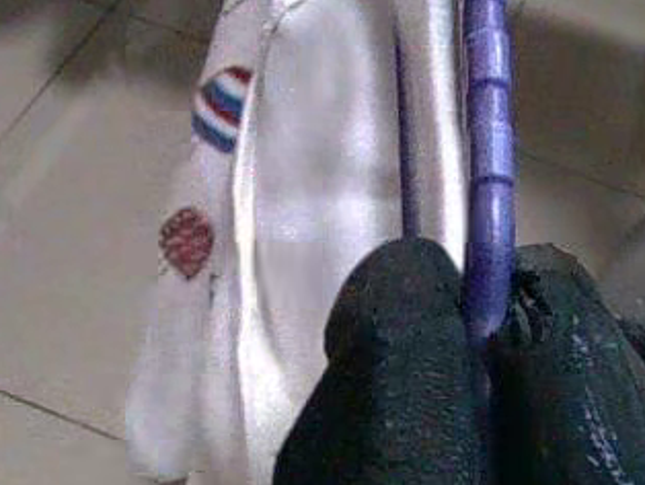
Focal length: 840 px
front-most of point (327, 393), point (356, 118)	point (327, 393)
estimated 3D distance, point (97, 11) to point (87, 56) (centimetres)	8.4
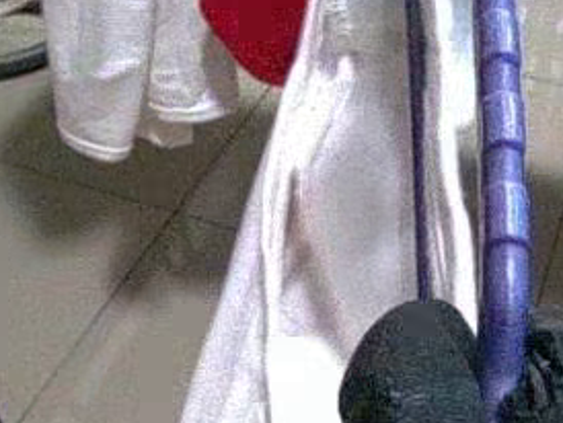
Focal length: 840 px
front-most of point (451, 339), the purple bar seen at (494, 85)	point (451, 339)
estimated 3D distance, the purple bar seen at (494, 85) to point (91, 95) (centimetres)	63.6
